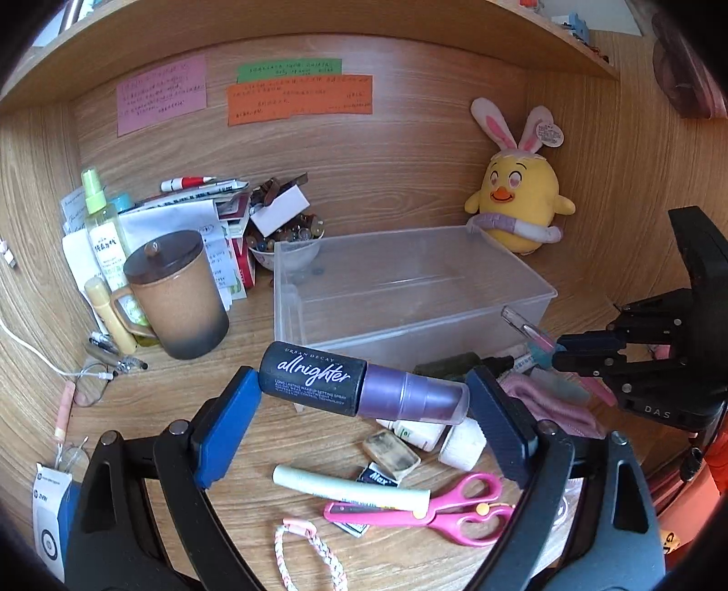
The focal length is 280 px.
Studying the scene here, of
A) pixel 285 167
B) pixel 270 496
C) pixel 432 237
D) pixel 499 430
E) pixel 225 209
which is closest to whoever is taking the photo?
pixel 499 430

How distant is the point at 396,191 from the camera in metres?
0.440

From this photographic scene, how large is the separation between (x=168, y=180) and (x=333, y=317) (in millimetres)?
307

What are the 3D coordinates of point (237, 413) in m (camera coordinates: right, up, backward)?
(-0.045, -0.042, -0.085)

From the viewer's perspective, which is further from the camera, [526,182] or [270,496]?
[526,182]

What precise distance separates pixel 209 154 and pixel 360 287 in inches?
11.25

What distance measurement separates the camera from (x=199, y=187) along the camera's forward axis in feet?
0.969

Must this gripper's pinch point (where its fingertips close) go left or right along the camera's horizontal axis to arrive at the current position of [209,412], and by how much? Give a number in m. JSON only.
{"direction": "left", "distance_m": 0.051}

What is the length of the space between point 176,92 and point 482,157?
52.1 cm

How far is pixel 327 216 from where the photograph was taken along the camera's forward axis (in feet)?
1.402

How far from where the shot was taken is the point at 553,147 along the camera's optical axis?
13.49 inches

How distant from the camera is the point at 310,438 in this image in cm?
19.7

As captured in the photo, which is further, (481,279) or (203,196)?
(481,279)

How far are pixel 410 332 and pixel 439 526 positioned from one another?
139mm

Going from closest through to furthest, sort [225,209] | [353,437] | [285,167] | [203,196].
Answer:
[353,437], [203,196], [225,209], [285,167]

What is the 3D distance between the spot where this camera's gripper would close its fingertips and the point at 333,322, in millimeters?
176

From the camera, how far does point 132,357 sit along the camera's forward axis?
236 millimetres

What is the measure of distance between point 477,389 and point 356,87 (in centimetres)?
40.6

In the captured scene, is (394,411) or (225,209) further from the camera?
(225,209)

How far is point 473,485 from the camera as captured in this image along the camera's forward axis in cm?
15.8

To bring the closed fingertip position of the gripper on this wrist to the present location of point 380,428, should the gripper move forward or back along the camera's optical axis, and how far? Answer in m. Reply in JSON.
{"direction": "forward", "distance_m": 0.075}

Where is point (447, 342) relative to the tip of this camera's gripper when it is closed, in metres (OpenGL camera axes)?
(0.068, -0.004, -0.085)

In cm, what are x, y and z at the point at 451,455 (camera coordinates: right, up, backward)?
(5.9, -10.8, -15.9)

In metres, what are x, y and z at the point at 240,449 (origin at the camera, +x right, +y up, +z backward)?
(-0.098, -0.124, -0.182)

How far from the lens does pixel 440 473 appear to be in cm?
17.0

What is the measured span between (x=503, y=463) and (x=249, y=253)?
34.9 cm

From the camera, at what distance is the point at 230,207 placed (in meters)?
0.286
